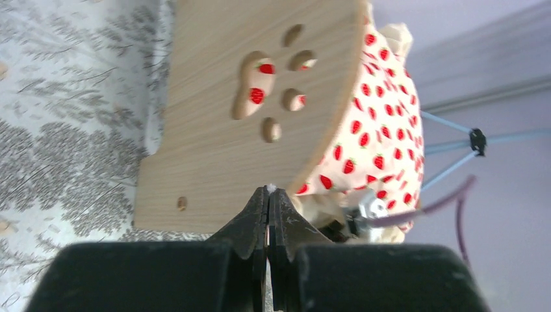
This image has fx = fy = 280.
Tell me how far it is between the surface at (x=69, y=132) and the surface at (x=361, y=279). [millimeters] A rough figure will do. Answer: 310
From the surface at (x=371, y=52), how far is the surface at (x=62, y=99)? [millimeters] A rough figure will do. Answer: 404
Order the surface at (x=361, y=279) and the surface at (x=177, y=42) by distance to the camera: which is closest? Answer: surface at (x=361, y=279)
Which sits in front relative to the camera, the surface at (x=412, y=49) or the surface at (x=371, y=52)? Answer: surface at (x=371, y=52)
